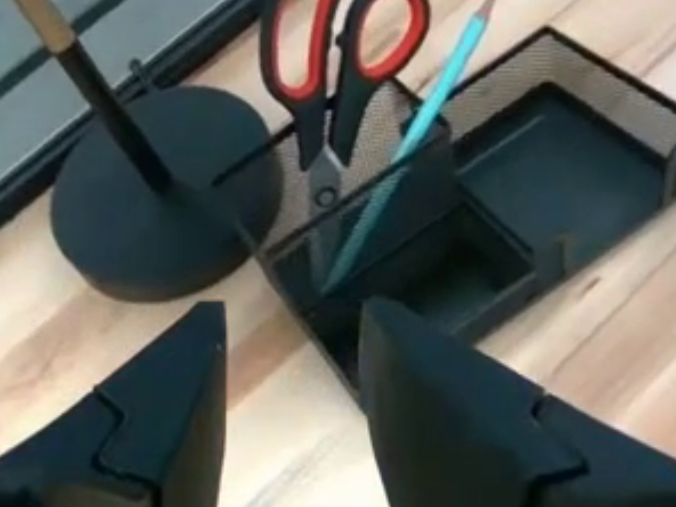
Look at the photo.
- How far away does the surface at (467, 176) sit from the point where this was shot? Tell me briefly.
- In this image, the depth of the surface at (467, 176) is roughly 44 centimetres.
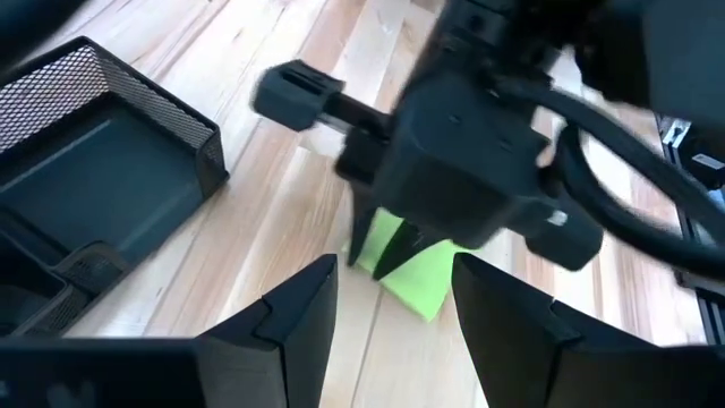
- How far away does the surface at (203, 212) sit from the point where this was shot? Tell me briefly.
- In this image, the depth of the surface at (203, 212) is roughly 24 centimetres.
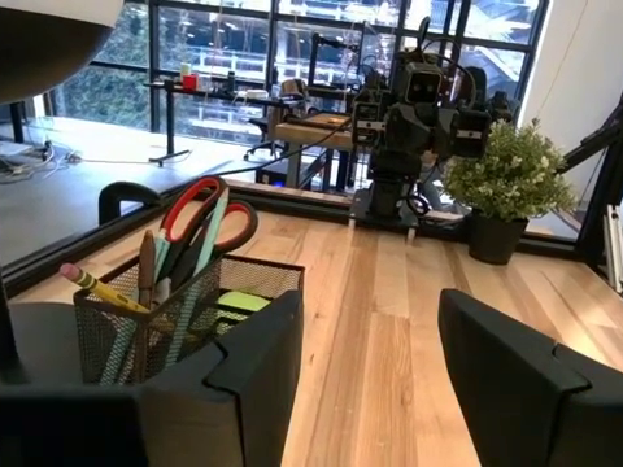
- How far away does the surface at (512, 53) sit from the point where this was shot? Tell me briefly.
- In this image, the depth of the surface at (512, 53) is roughly 340 centimetres.
